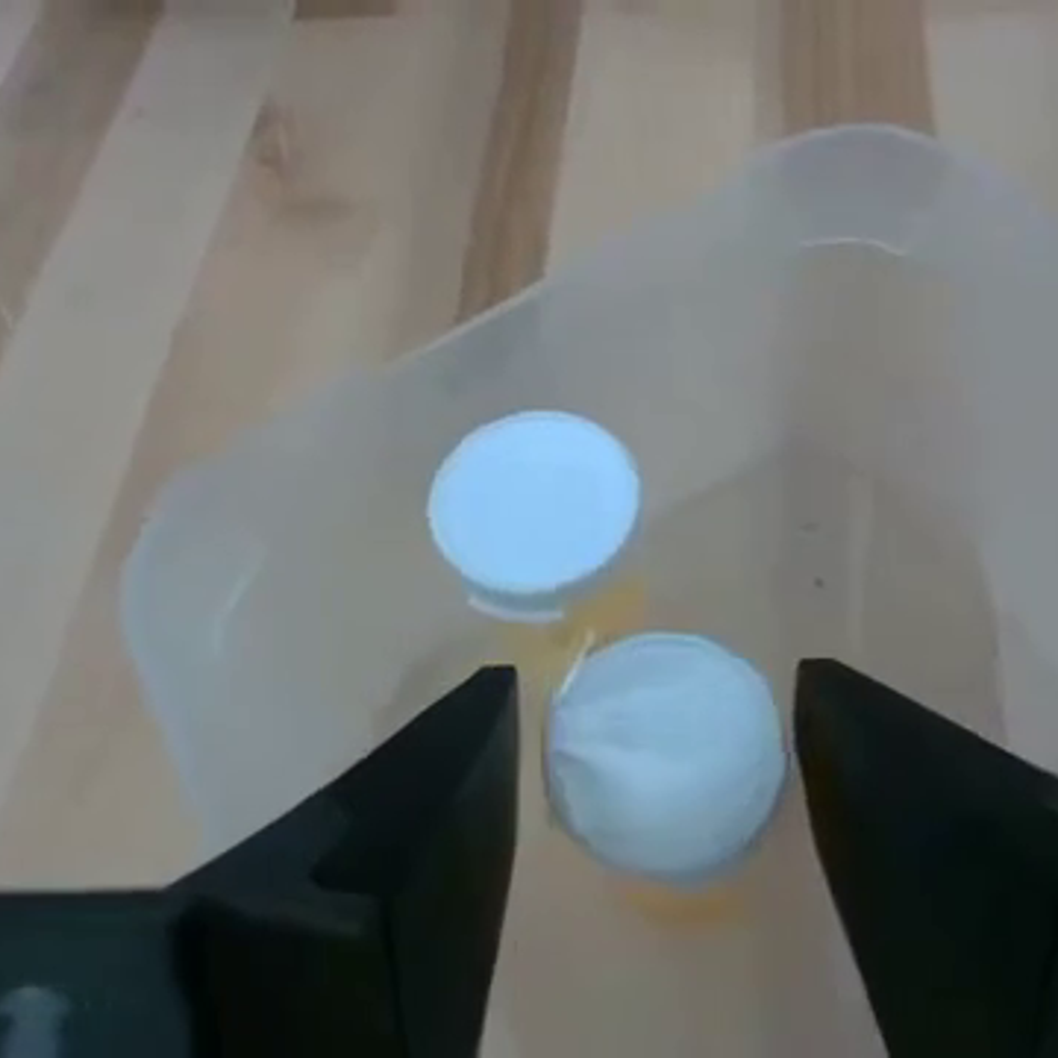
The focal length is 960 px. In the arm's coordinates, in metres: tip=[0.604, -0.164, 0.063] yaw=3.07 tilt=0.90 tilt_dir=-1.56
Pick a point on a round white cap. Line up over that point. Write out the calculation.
Round white cap: pixel (662, 747)
Going straight down, the gripper lands at: (652, 705)
Error right in the image: about 0.001 m
Error up in the image: about -0.008 m
Image right, in the arm's axes = (cos(yaw), sin(yaw)) = (cos(3.07), sin(3.07)) = (-0.997, 0.072)
Image up, in the arm's axes = (-sin(yaw), cos(yaw)) = (-0.072, -0.997)
Move = error right * image right + error up * image up = 0.001 * (-0.997, 0.072) + (-0.008) * (-0.072, -0.997) = (0.000, 0.008) m
Goal = tip + move = (0.604, -0.164) + (0.000, 0.008) = (0.604, -0.156) m
Distance to move = sqrt(0.000^2 + 0.008^2) = 0.008 m
Lined up to begin with (within 0.02 m)? 0.008 < 0.02, so yes
